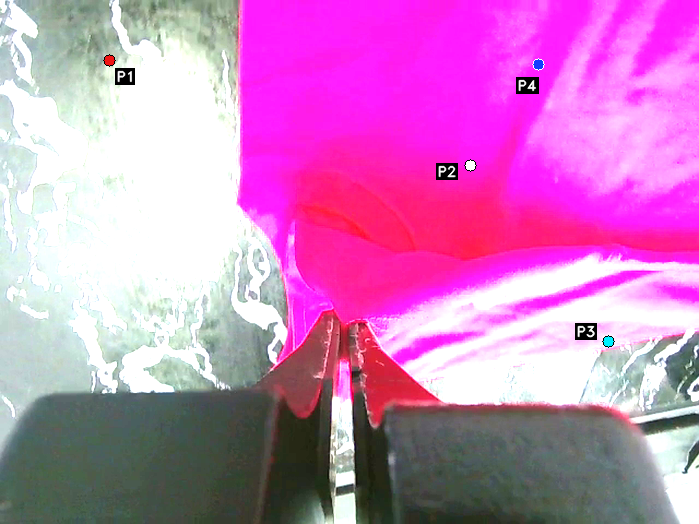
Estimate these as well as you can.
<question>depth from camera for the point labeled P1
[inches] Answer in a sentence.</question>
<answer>The point labeled P1 is at a depth of 7.2 inches.</answer>
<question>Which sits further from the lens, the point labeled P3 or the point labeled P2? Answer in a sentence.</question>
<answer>Of the point labeled P2 and the point labeled P3, the one with the larger depth is the point labeled P3.</answer>
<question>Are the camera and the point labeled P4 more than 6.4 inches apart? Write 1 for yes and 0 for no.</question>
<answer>1</answer>
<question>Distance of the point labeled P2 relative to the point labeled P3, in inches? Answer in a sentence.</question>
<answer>The vector from the point labeled P3 to the point labeled P2 has a length of 7.6 inches.</answer>
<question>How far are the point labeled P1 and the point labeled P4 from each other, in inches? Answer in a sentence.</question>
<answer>The point labeled P1 and the point labeled P4 are 8.0 inches apart.</answer>
